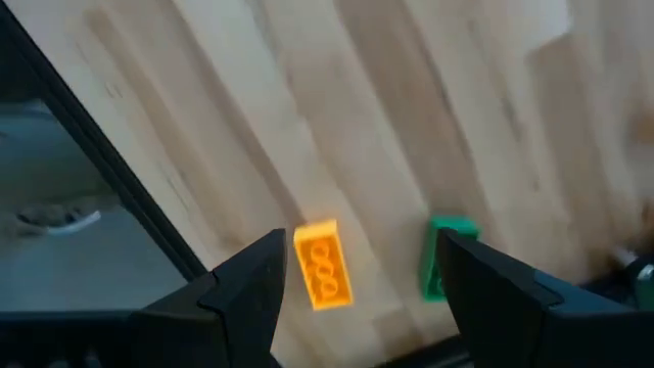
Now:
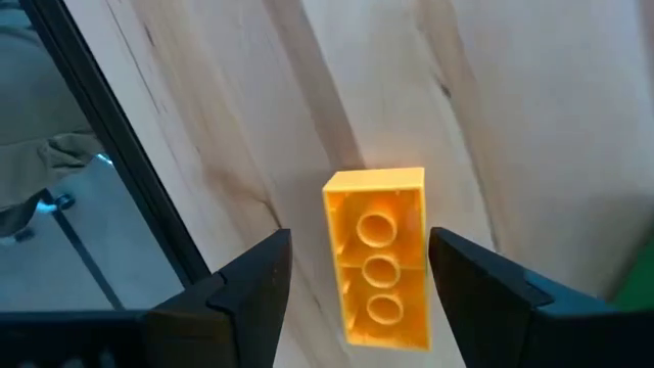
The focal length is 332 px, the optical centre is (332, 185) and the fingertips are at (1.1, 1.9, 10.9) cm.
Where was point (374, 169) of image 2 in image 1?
[312, 224]
